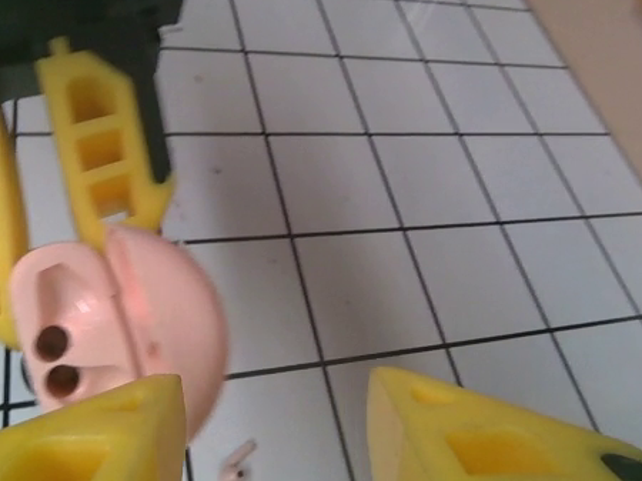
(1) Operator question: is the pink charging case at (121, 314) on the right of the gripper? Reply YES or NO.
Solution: NO.
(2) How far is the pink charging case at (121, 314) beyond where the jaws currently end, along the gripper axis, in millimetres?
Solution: Estimated 29 mm.
